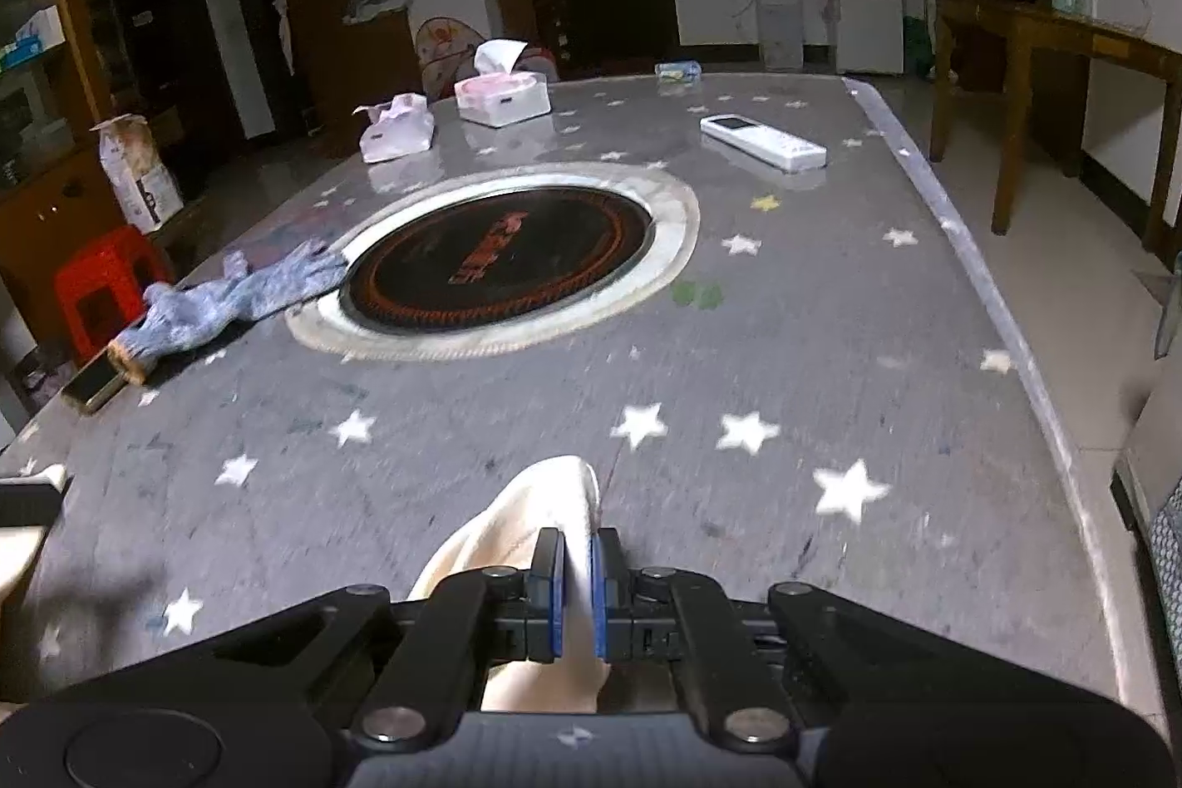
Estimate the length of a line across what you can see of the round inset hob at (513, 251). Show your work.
Real span ≈ 23.7 cm
Endpoints: (340, 301), (648, 214)
Span in pixels = √((648 − 340)² + (301 − 214)²) = 320 px
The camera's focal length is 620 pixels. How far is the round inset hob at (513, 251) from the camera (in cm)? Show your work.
Depth = focal length × real span / span in pixels = 620 × 23.7 / 320 = 45.9 cm
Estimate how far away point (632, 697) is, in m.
0.159
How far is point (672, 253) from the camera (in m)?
0.395
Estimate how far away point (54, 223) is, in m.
1.512
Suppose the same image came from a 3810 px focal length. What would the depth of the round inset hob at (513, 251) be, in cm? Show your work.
Depth = focal length × real span / span in pixels = 3810 × 23.7 / 320 = 282.2 cm
